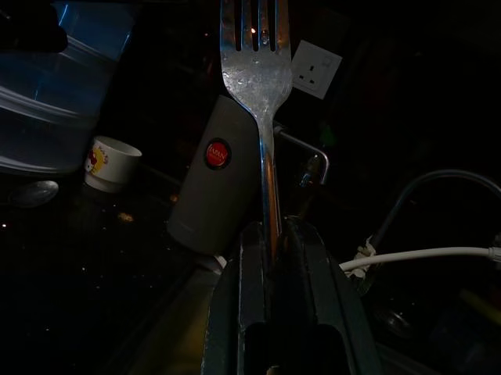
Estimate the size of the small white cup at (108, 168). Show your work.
True size ≈ 10.0 cm
Endpoints: (100, 190), (119, 141)
Size in the image = √((119 − 100)² + (190 − 141)²) = 53 px
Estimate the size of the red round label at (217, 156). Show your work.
True size ≈ 3.9 cm
Endpoints: (217, 141), (217, 167)
Size in the image = 167 − 141 = 26 px
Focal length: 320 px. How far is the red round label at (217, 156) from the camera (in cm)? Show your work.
Distance = focal length × true size / size in the image = 320 × 3.9 / 26 = 48.0 cm
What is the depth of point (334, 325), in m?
0.064
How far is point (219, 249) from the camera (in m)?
0.526
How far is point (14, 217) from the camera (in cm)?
37.8
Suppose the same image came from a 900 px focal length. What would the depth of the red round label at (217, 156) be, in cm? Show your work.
Distance = focal length × true size / size in the image = 900 × 3.9 / 26 = 135.0 cm
